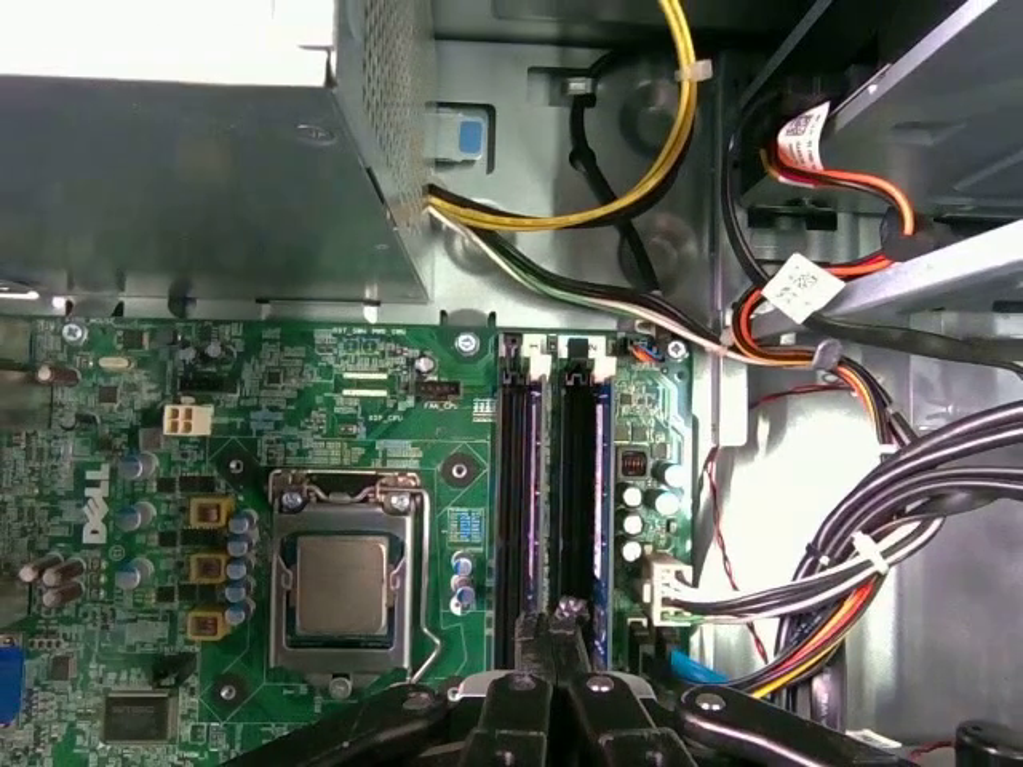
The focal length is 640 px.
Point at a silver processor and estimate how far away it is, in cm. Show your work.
Pixel: (339, 582)
Edges: (341, 536), (341, 636)
Apparent span = 636 - 536 = 100 px
Physical span ≈ 3.3 cm
Depth = focal length · physical span / apparent span = 640 · 3.3 / 100 = 21.1 cm
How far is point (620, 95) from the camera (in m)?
0.23
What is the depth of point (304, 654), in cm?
20.6
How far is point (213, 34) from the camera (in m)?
0.08
